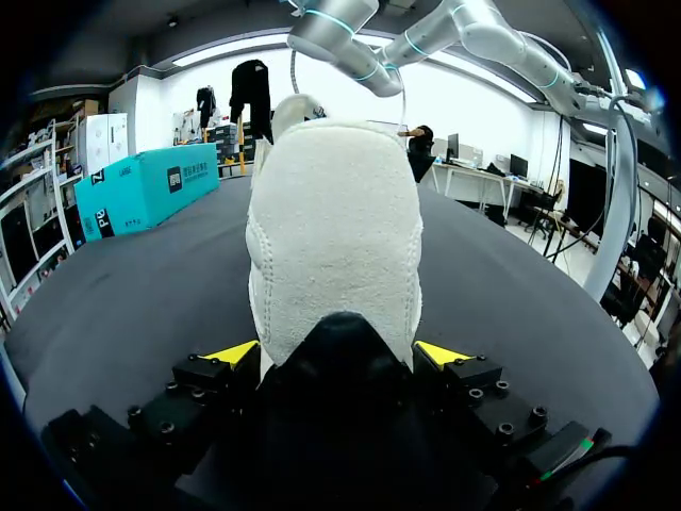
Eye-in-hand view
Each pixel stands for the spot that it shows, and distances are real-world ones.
- d(point (430,159), point (496,185)): 2.55 m.
- point (232,145) to point (469,260) straight line: 2.92 m.
- point (526,290) / point (527,318) distance: 0.05 m.
- depth to point (430,159): 1.84 m.
- closer one (point (526,290), point (184,135)): Point (526,290).
- depth of point (232,145): 2.30 m.
- distance from camera to point (527,318): 0.14 m.
- distance from camera to point (496,185): 3.27 m.
